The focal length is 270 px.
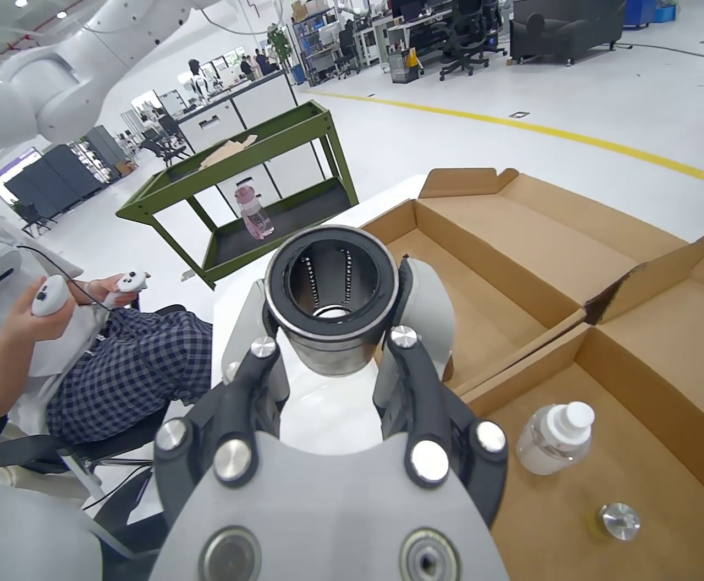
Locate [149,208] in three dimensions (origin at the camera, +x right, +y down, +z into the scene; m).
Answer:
(-0.591, -0.214, 0.803)

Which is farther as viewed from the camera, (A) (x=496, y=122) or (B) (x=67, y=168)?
(B) (x=67, y=168)

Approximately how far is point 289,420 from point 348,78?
22.555ft

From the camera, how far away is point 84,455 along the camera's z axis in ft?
1.907

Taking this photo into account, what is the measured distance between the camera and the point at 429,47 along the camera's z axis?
391.9 centimetres

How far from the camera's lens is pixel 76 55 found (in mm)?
356

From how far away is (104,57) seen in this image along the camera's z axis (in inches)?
14.62

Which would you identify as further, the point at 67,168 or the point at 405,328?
the point at 67,168

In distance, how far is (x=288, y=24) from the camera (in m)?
4.999

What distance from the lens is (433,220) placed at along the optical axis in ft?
1.478

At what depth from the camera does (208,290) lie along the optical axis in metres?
1.764

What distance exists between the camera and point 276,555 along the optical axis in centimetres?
4.3

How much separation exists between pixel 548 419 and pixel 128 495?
35.11 inches

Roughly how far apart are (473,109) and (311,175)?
1789mm

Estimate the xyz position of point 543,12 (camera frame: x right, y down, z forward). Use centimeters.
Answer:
(218.0, -281.8, 244.8)

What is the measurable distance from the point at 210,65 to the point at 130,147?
89.97 inches

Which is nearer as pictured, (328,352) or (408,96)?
(328,352)
